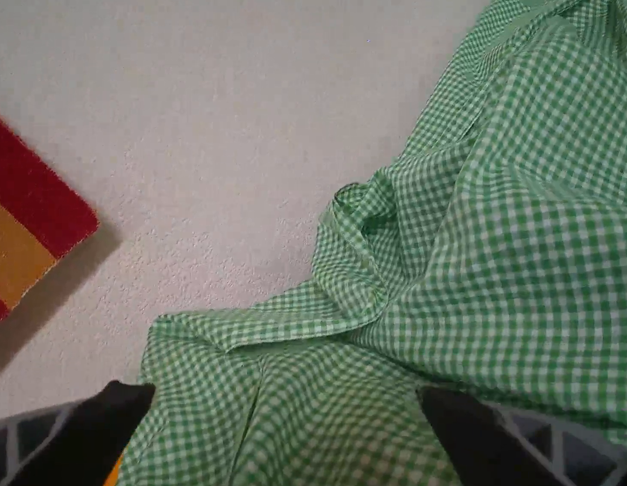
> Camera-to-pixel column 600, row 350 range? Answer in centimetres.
14.2 centimeters
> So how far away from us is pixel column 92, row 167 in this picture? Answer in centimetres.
30.5 centimeters
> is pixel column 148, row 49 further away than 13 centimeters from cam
yes
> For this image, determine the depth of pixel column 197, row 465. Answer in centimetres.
17.2 centimeters
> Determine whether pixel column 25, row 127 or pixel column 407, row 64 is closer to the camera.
pixel column 25, row 127
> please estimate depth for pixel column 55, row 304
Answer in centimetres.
30.7 centimeters
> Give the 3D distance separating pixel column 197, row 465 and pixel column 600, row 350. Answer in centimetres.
17.0 centimeters
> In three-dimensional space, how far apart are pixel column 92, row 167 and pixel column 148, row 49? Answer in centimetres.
10.1 centimeters
